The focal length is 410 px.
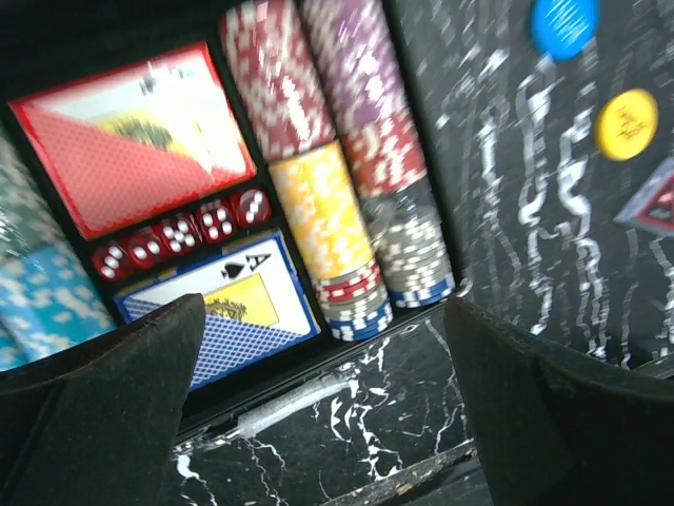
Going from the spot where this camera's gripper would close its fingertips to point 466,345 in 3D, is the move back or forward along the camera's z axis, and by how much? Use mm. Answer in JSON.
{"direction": "back", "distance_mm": 23}

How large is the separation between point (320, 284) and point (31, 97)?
0.534ft

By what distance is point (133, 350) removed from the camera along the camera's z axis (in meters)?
0.095

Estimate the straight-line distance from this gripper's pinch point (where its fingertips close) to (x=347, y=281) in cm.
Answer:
7.8

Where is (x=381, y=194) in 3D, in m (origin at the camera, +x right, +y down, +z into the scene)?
(0.029, -0.034, 0.228)

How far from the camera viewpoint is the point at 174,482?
0.271 metres

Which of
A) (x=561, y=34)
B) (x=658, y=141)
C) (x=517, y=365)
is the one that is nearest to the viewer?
(x=517, y=365)

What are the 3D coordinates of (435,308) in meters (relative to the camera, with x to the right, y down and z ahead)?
(0.066, 0.032, 0.257)

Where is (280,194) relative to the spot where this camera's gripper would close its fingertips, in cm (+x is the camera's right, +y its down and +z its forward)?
(-2.4, -5.1, 7.0)

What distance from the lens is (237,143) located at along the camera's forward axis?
21.3 centimetres

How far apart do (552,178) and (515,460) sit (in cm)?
27.2

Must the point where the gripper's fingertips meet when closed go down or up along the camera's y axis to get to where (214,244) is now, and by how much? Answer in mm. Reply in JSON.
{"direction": "up", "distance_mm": 25}

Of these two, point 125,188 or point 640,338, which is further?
point 640,338

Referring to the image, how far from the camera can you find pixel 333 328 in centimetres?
24.2

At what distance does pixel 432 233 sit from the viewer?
237 millimetres

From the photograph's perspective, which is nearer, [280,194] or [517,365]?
[517,365]

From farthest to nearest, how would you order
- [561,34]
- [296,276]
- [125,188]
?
[561,34] → [296,276] → [125,188]

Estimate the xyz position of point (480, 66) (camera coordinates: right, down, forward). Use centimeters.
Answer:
(10.2, -12.7, 27.5)

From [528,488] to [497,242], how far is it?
241 millimetres

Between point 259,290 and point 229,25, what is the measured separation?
5.15 inches

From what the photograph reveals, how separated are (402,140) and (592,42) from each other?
0.196m

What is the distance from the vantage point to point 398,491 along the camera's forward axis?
337 mm

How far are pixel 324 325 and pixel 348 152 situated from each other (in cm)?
10.2

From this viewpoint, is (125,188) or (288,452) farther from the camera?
(288,452)

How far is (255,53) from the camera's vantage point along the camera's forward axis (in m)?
0.190

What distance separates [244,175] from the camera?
21.7 cm

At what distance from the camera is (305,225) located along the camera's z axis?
0.218m
